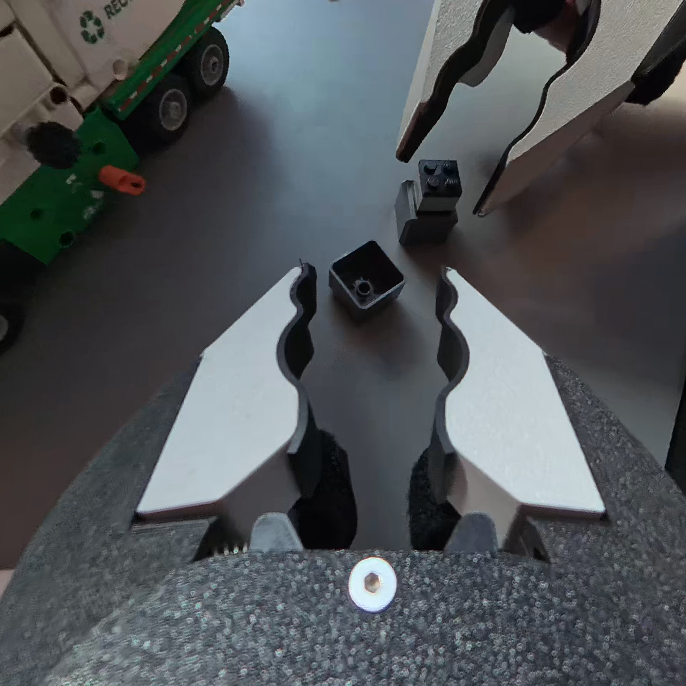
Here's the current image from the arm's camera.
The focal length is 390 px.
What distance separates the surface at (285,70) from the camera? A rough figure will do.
Depth: 20 cm.

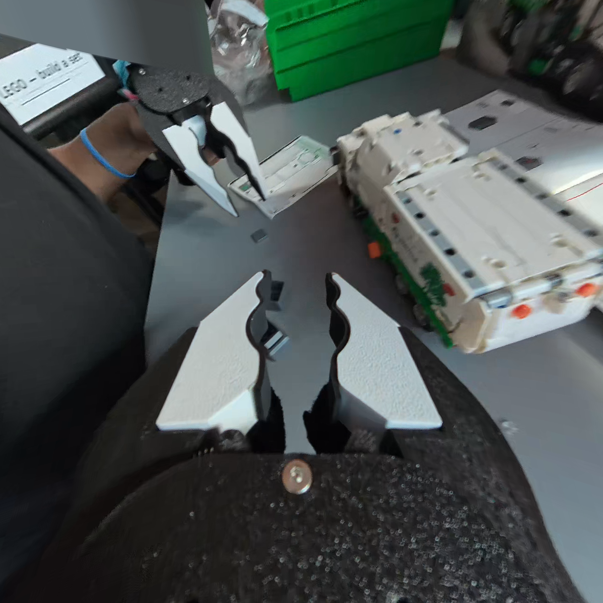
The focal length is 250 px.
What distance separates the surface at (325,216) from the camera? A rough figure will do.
Depth: 30 cm.

